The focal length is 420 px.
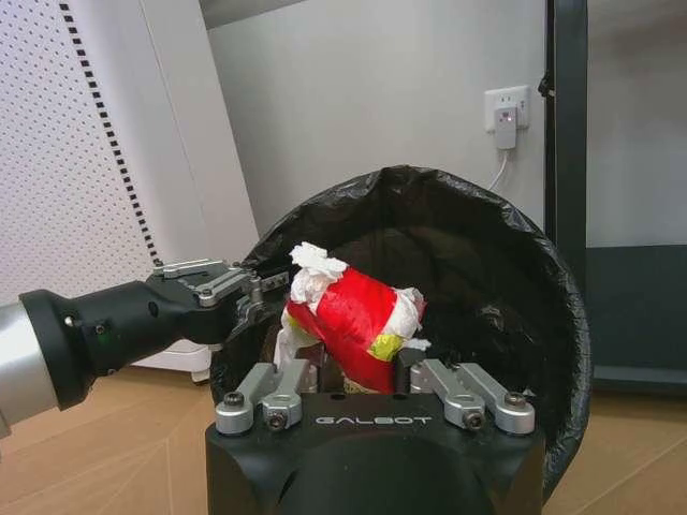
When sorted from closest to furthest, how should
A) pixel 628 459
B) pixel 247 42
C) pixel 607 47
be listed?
pixel 628 459 < pixel 607 47 < pixel 247 42

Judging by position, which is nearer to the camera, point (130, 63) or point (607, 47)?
point (130, 63)

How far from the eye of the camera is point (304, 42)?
0.974 metres

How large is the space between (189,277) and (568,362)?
0.806 ft

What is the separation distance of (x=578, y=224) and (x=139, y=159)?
68.3 cm

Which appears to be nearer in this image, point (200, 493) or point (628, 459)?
point (628, 459)

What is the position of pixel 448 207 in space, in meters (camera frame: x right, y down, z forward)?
(0.072, -0.035, 0.271)

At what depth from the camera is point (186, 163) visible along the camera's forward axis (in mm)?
734

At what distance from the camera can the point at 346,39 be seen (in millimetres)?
939

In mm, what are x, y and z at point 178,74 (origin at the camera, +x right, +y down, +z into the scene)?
(-275, -324, 720)

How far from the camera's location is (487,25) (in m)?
0.831

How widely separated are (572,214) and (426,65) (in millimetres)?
473

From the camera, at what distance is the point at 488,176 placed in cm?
95.2

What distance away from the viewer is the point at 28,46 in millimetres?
601

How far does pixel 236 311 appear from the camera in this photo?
0.895 ft

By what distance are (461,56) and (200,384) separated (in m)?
0.864

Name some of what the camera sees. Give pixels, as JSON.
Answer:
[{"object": "red-and-white wrapper", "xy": [354, 323]}]

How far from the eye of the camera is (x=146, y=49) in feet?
2.142
